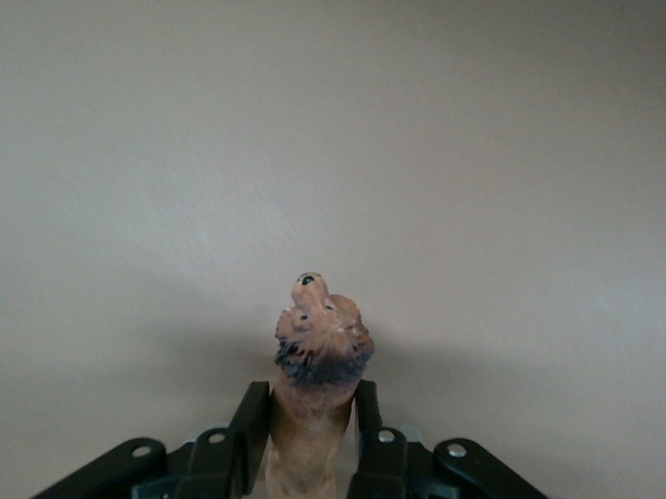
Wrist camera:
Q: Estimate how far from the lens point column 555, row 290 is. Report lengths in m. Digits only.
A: 0.224
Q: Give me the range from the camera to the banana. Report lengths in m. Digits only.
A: not in frame
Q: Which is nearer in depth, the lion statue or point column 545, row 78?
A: lion statue
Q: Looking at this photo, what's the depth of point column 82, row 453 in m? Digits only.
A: 0.190
